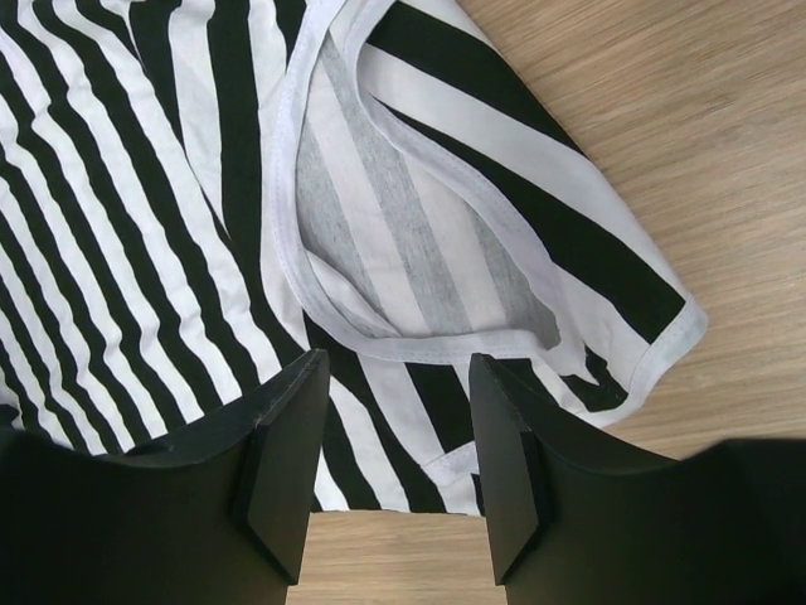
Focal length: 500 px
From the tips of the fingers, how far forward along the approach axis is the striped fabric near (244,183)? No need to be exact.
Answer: About 11 centimeters.
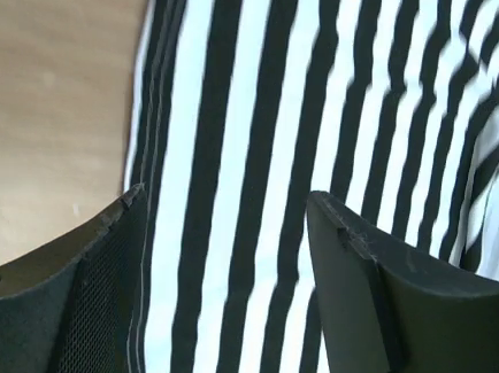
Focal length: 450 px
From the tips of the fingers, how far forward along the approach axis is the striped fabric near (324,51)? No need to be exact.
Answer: About 16 centimeters.
